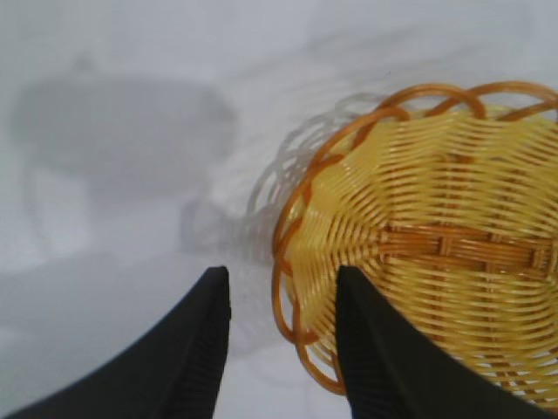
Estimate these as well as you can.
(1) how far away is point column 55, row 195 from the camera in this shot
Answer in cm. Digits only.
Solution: 18.5
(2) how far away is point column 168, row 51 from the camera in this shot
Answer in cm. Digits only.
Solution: 18.8
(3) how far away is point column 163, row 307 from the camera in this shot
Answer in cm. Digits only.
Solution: 19.5
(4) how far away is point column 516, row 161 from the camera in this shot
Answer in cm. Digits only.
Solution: 19.7
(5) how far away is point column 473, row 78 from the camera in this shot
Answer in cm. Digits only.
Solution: 21.0
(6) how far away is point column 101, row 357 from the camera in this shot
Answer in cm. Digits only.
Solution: 19.2
